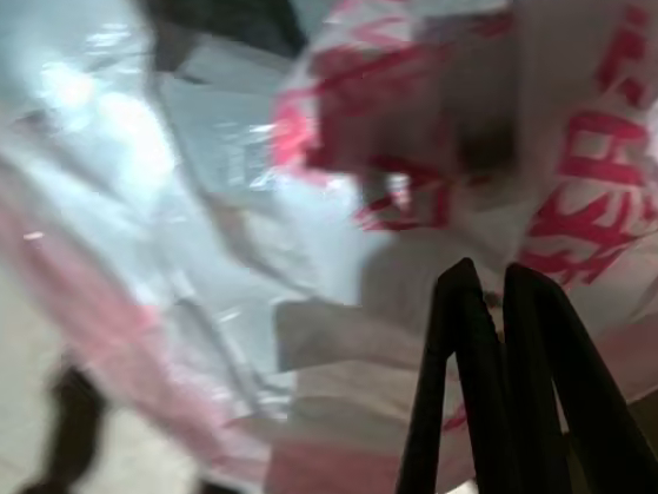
distance camera pixel (58, 445)
[meters]
0.460 m
How long would a straight line from pixel (80, 450) to pixel (68, 466) be, in meters?
0.013 m
Given 0.7 m, is pixel (80, 450) nearer the camera than that?
Yep
Compute the norm of the vector from pixel (161, 472) to pixel (67, 416). [meters]
0.063 m
Pixel (111, 455) from pixel (100, 458), distance, in meters?
0.007 m
